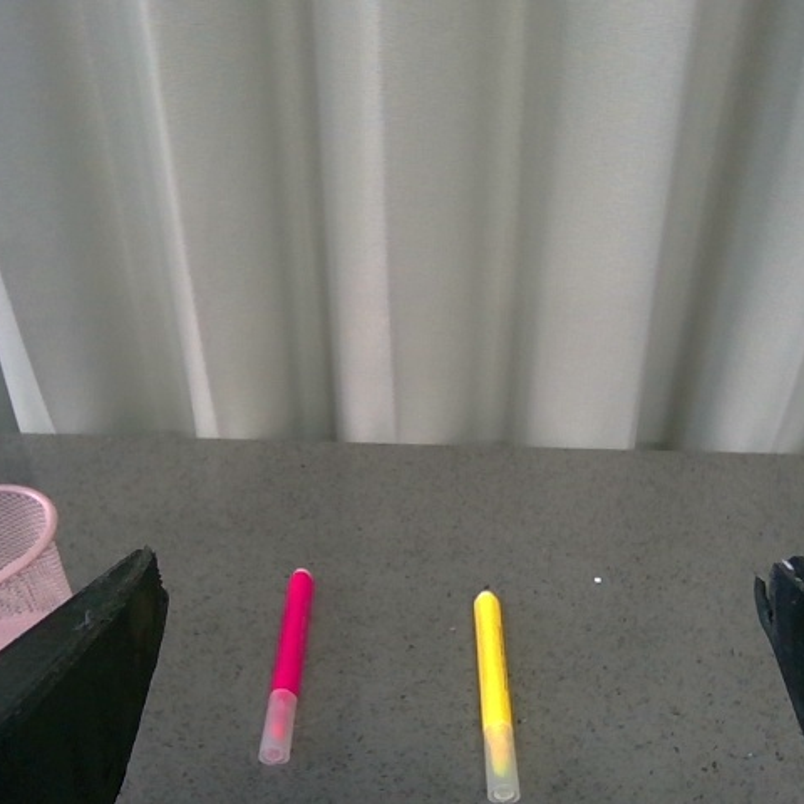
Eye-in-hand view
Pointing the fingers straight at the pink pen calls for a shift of 3 inches left and 11 inches down.
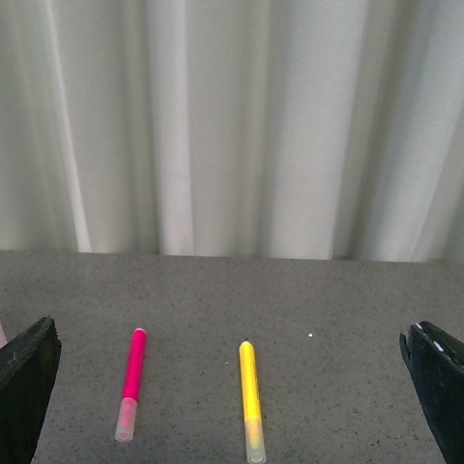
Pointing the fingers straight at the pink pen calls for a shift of 3 inches left and 11 inches down.
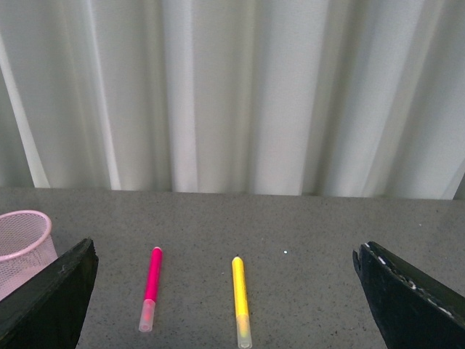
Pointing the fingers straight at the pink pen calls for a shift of 3 inches left and 11 inches down.
